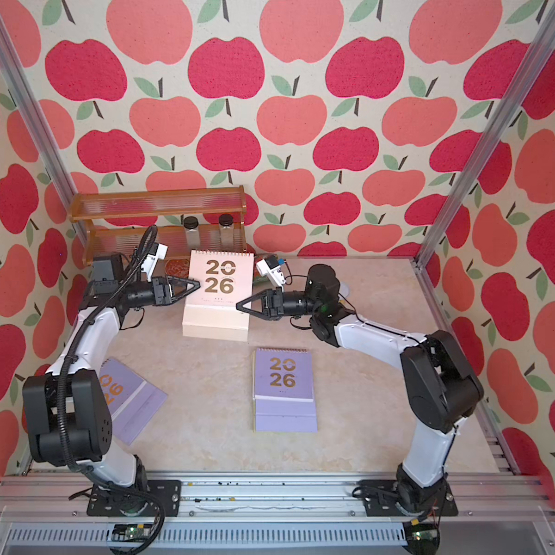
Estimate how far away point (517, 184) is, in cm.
84.5
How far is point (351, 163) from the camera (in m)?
1.01
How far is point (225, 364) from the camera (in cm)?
96.9
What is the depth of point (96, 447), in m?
0.46
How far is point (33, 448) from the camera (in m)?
0.45
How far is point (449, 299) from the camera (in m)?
1.12
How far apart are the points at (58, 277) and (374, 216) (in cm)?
102.3
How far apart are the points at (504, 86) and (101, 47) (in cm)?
96.4
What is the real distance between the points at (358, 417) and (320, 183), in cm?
68.2
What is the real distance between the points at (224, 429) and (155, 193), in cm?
70.3
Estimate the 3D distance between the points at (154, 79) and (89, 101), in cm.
17.6
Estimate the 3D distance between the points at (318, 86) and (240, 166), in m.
0.29
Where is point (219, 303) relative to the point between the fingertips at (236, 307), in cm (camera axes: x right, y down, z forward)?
-3.9, -0.9, 0.2
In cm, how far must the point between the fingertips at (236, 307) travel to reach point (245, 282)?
6.4
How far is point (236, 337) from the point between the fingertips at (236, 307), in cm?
6.9
